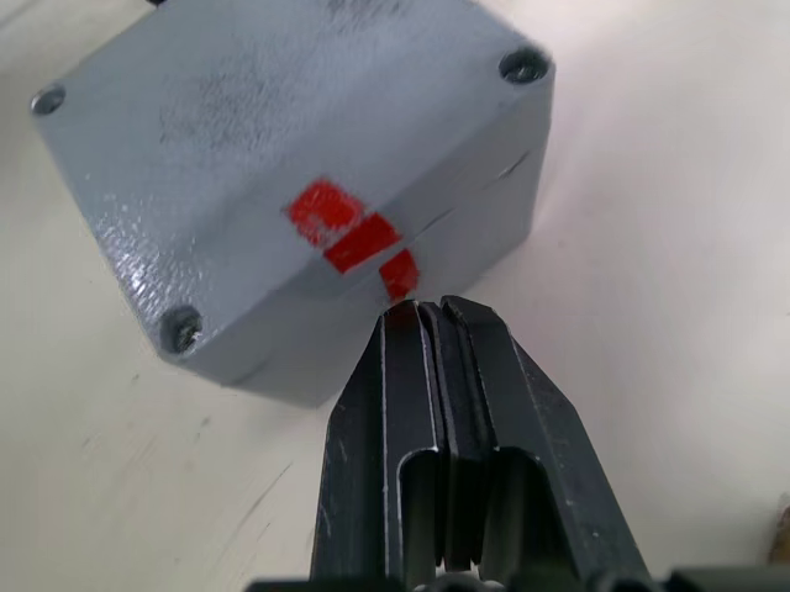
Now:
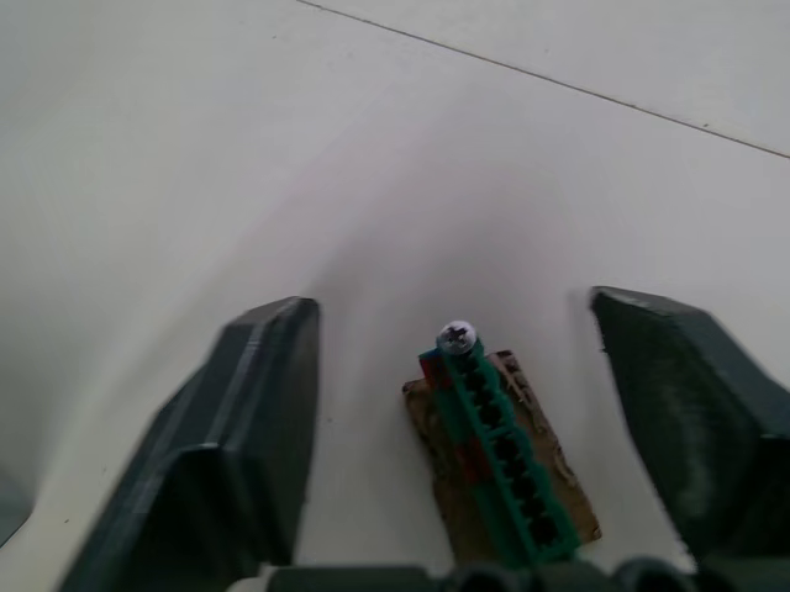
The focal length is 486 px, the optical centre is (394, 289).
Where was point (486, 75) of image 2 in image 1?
out of view
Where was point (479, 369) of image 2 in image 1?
moved
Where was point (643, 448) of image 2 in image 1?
on the gripper
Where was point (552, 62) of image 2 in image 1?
out of view
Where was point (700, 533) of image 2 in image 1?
on the gripper
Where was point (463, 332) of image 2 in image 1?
moved
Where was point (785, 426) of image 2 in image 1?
on the gripper
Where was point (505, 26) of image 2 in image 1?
out of view
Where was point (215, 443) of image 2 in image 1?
on the gripper
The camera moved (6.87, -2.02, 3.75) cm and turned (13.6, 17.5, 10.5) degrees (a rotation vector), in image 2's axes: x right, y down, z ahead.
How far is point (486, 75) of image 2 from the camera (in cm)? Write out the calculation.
Same point in image 1: out of view, so can't triangulate
Depth: about 16.1 cm
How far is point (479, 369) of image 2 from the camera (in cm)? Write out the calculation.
Same point in image 1: it moved, so can't triangulate
Depth: about 8.9 cm
